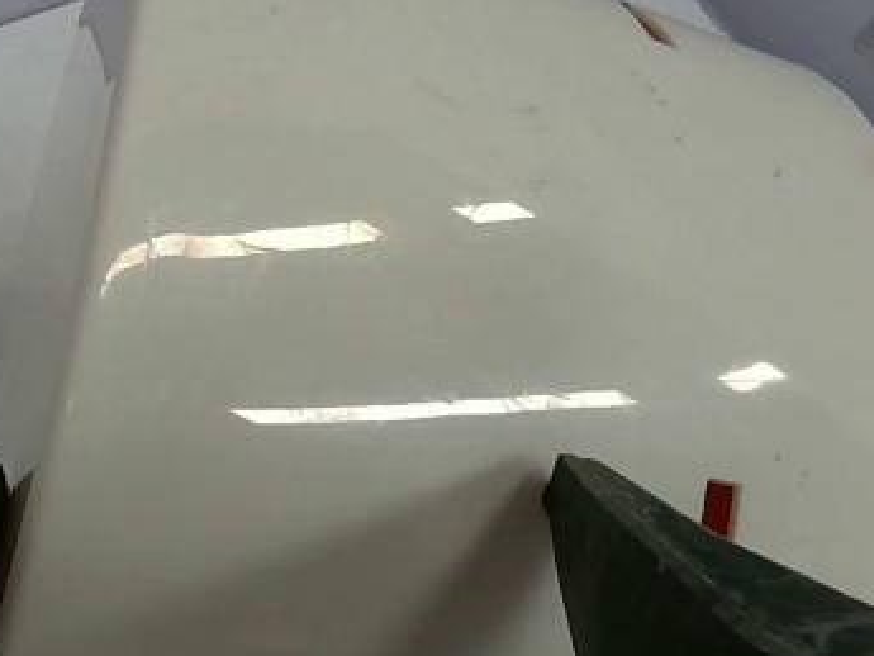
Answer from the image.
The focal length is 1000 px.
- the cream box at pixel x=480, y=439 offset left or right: right 3 centimetres
